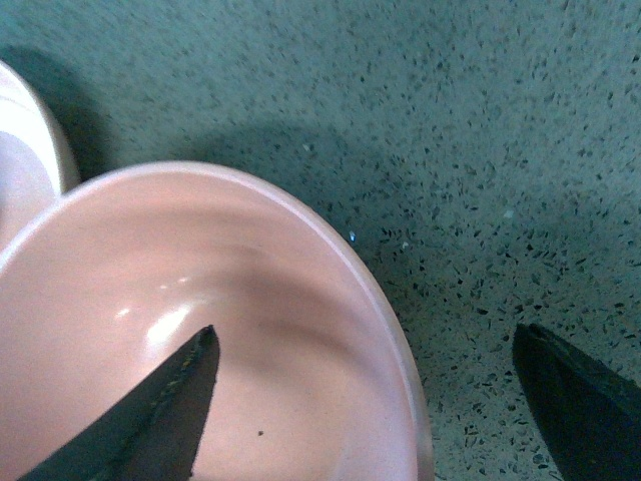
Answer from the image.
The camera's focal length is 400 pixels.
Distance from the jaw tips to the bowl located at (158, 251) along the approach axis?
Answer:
Something like 1.6 inches.
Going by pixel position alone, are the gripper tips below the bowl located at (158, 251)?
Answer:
Yes.
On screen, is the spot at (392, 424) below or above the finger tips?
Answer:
In the image, the spot at (392, 424) is below the finger tips.
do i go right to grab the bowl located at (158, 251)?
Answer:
No.
